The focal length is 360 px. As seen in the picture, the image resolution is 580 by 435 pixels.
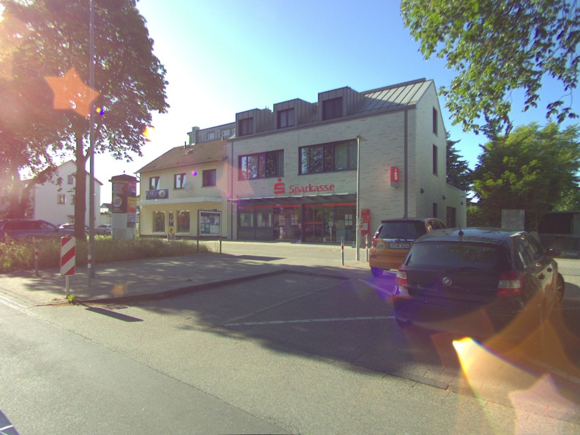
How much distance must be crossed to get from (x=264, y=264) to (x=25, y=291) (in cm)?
736

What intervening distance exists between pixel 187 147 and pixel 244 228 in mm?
13736

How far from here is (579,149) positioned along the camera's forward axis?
84.3 feet

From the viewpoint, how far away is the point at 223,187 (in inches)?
1082

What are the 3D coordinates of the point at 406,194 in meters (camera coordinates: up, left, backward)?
(1.21, -6.27, -20.19)

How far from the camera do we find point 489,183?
58.6ft

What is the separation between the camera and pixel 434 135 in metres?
23.8

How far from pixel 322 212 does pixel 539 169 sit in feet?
35.8

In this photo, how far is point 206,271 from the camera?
1118cm

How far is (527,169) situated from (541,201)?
1.94 metres

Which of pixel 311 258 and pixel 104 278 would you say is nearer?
pixel 104 278

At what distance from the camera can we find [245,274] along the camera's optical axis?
33.6 feet

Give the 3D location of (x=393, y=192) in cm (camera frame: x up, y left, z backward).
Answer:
(133, -571, -2050)

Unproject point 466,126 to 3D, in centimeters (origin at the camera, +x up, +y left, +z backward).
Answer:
(245, -485, -1038)

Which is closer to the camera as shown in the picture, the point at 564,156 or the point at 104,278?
the point at 104,278

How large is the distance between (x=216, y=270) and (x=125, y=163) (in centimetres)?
880

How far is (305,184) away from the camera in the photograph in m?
23.6

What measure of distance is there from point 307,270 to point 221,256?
6.28 m

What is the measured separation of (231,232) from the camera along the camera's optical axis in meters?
26.9

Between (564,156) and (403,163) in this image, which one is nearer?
(403,163)

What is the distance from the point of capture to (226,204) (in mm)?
27378

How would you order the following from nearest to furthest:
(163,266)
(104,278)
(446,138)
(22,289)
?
(22,289)
(104,278)
(163,266)
(446,138)

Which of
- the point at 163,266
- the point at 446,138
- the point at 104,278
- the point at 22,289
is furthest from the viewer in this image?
the point at 446,138
